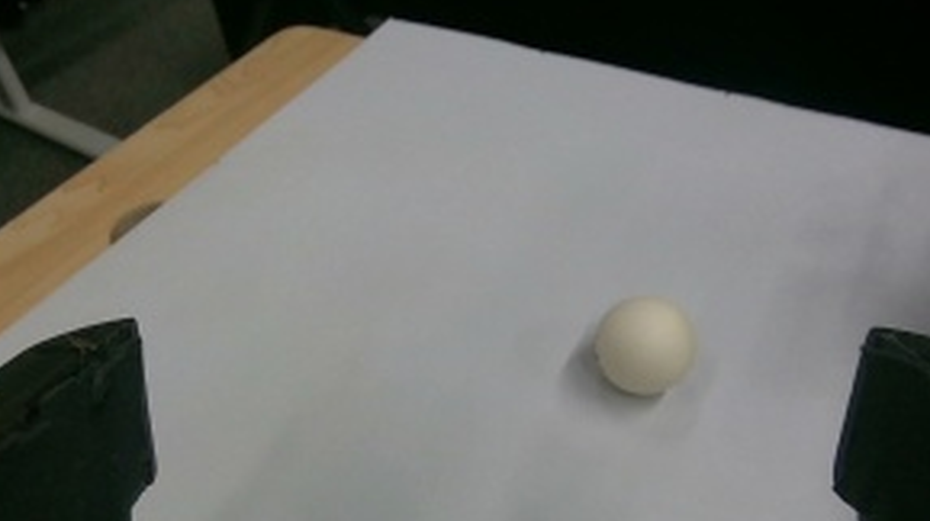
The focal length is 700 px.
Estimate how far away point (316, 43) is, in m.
0.55
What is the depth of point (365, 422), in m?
0.29
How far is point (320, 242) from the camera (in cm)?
36.5
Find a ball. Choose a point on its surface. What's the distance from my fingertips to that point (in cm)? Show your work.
Where the fingertips would meet: at (487, 368), depth ≈ 11.4 cm
Ball: at (645, 345), depth ≈ 26.8 cm
Ahead = object depth − fingertip depth = 26.8 − 11.4 = 15.4 cm
Right of the fingertips ≈ 7.4 cm
Down from the fingertips ≈ 0.2 cm
Distance = √(ahead² + right² + down²) = √(15.4² + 7.4² + 0.2²) = 17.1 cm
